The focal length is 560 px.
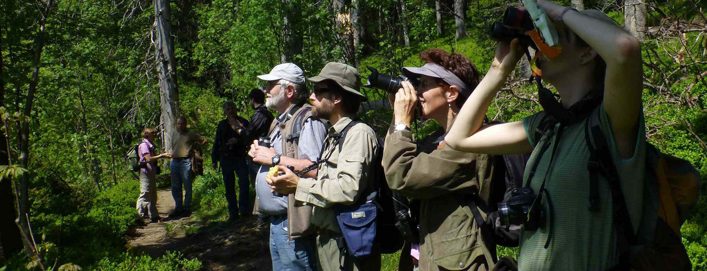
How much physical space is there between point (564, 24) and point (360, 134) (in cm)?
176

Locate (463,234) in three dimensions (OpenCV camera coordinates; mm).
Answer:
(501, 454, 2561)

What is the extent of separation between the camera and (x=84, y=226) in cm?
821

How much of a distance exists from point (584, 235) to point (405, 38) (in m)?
7.23

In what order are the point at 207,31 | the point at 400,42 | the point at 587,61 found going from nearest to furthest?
the point at 587,61 < the point at 400,42 < the point at 207,31

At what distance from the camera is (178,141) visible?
33.7 feet

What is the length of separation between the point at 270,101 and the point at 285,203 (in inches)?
43.2

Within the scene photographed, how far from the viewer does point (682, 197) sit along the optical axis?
1697mm

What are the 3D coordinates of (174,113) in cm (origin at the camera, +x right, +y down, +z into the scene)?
(-437, -54, 1367)

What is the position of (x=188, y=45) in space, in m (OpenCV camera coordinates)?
(-6.18, -3.35, 20.94)

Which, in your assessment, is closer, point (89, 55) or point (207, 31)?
point (89, 55)

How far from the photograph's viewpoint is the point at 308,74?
8.17 meters

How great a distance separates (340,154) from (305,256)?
0.89 metres

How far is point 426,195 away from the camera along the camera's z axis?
2.62 meters

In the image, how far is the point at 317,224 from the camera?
336cm

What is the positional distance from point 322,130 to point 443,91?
125 centimetres

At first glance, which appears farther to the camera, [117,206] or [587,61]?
[117,206]

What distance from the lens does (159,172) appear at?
1119cm

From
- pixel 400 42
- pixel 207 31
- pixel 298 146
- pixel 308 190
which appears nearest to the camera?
pixel 308 190

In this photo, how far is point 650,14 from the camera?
27.8 feet

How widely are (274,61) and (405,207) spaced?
606 cm

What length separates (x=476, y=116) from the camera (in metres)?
2.08

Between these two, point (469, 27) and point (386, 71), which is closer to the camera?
point (386, 71)
